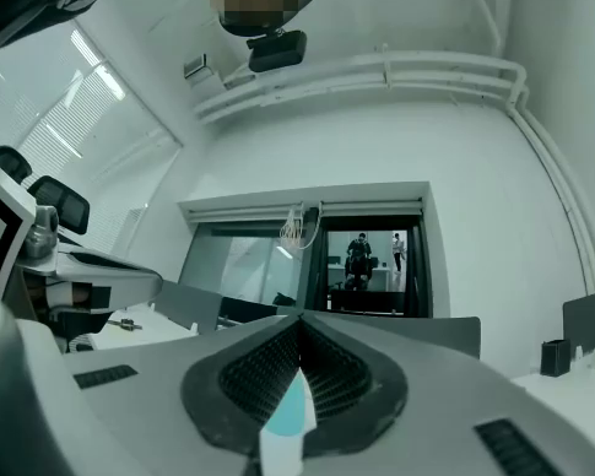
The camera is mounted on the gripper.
Which is nearest the camera out of the surface at (373, 199) and the surface at (220, 214)?
(A) the surface at (220, 214)
(B) the surface at (373, 199)
(B) the surface at (373, 199)

Where along the depth axis is the surface at (301, 253), counting from the camera?
(A) 2.3 metres
(B) 0.8 metres
(C) 0.5 metres
(D) 1.4 metres
(D) 1.4 metres

Depth estimate for the surface at (403, 107), please.
(A) 0.6 metres
(B) 1.3 metres
(C) 0.9 metres
(D) 0.4 metres
(B) 1.3 metres

